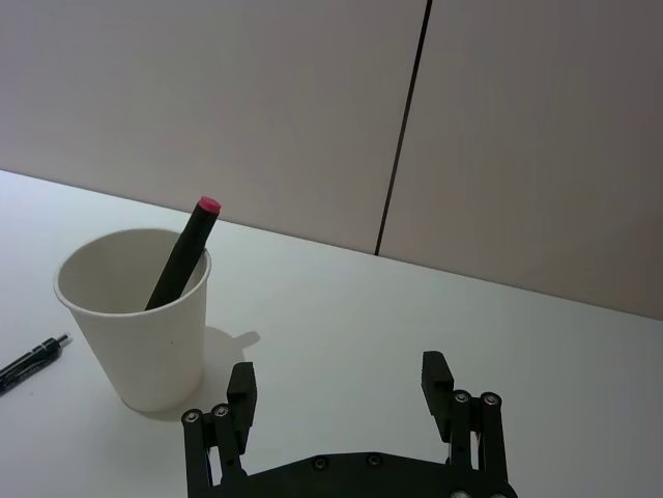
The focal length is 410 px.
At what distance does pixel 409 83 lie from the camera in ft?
1.228

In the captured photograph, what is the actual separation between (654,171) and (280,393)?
0.375m

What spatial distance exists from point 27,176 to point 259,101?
36.1cm

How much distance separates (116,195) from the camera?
0.532 metres

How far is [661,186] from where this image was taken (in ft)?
1.176

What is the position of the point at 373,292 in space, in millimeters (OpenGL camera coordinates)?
(49, -46, -446)

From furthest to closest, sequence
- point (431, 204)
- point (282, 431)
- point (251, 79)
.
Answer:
point (431, 204)
point (251, 79)
point (282, 431)

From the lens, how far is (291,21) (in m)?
0.367

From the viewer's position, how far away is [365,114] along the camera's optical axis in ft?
1.315

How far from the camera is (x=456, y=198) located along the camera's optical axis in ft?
1.401

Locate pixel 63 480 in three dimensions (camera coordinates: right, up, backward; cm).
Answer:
(-17.5, -15.3, -26.7)

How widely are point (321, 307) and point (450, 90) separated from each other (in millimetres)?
240

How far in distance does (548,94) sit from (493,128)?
5.0 centimetres

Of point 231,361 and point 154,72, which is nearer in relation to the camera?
point 231,361

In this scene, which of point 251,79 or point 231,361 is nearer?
point 231,361

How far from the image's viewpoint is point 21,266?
1.358 ft

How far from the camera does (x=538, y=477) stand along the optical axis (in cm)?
30.1

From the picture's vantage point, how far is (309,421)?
12.58 inches

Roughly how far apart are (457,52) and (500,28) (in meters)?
0.037

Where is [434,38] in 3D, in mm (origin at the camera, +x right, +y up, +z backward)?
(90, 180, -347)

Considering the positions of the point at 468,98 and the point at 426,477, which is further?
the point at 468,98

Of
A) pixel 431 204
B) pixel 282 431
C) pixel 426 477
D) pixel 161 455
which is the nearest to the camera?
pixel 426 477

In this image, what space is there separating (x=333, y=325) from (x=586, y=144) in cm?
28.3
